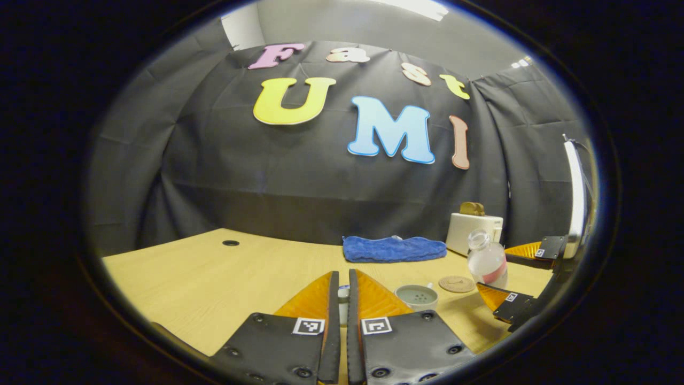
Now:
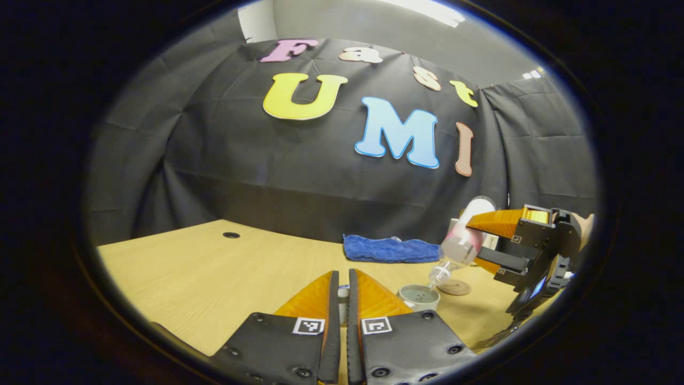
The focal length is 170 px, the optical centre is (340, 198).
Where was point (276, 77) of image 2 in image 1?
[264, 83]
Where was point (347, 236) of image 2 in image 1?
[346, 237]
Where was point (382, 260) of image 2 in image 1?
[383, 260]
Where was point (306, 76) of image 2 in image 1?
[295, 80]
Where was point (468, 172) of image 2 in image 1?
[465, 165]
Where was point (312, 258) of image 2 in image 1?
[312, 261]
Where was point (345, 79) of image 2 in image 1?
[333, 80]
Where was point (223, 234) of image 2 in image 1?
[223, 242]
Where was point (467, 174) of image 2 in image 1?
[465, 167]
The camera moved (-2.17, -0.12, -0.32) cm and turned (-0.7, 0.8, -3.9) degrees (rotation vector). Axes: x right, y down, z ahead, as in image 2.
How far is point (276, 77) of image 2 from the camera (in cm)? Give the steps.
Match in image 1: (264, 83)
Lens distortion: too large to triangulate
Depth by eye ≈ 57.7 cm
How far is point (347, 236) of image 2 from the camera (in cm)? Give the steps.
Match in image 1: (346, 237)
Lens distortion: small
Corrected for the turn = (346, 237) rotated by (0.7, -0.8, 3.9) degrees = (341, 235)
Shift in x = 341 - 347 = -6 px, too small to triangulate
Depth by eye ≈ 65.0 cm
